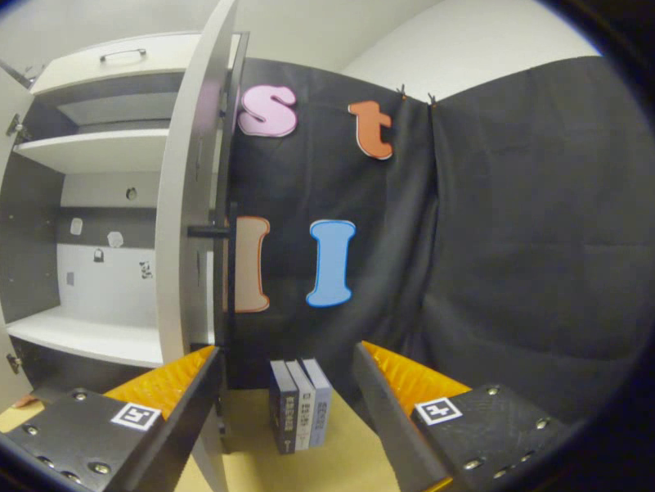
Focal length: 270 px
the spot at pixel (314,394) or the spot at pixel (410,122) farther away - the spot at pixel (410,122)
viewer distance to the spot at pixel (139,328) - 18.7 in
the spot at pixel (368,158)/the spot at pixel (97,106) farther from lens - the spot at pixel (368,158)
